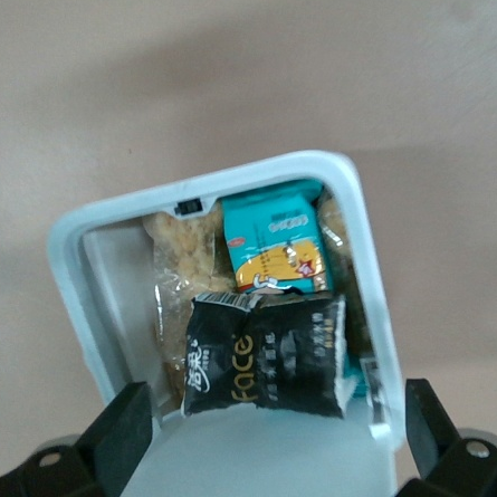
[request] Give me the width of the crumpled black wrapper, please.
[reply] 5 centimeters
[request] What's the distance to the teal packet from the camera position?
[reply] 21 centimeters
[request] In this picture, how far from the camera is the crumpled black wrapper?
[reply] 19 centimeters
